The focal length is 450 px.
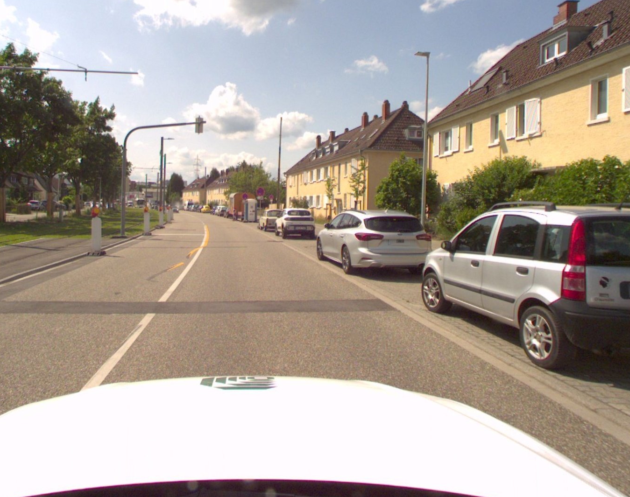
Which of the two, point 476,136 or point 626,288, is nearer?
point 626,288

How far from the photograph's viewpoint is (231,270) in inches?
429

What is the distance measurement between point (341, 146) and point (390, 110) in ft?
22.9

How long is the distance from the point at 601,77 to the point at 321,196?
1365 inches

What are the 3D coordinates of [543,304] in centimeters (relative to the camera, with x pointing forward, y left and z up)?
(487, -209, -50)

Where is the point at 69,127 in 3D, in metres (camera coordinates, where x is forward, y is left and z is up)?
(31.13, 18.77, 9.05)

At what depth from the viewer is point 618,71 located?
1533cm

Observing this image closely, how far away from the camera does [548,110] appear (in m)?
18.3

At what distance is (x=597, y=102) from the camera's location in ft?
53.5

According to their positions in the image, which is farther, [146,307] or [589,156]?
[589,156]

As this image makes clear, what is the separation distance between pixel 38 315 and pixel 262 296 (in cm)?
356

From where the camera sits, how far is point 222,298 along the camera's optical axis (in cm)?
755

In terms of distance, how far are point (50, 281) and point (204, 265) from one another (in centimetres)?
391

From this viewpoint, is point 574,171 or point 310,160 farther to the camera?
point 310,160

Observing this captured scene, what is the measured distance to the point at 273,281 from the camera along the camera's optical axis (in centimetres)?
953

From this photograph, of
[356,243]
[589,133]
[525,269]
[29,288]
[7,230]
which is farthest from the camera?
[7,230]

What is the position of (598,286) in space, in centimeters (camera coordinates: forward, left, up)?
(457, -240, -30)

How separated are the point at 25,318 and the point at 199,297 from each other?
2688mm

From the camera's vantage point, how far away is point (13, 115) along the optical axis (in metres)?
26.7

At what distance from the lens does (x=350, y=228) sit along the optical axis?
10854 millimetres

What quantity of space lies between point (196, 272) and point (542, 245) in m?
7.28

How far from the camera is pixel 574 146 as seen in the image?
17.2 meters

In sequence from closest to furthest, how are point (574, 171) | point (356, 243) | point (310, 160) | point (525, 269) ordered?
point (525, 269)
point (356, 243)
point (574, 171)
point (310, 160)
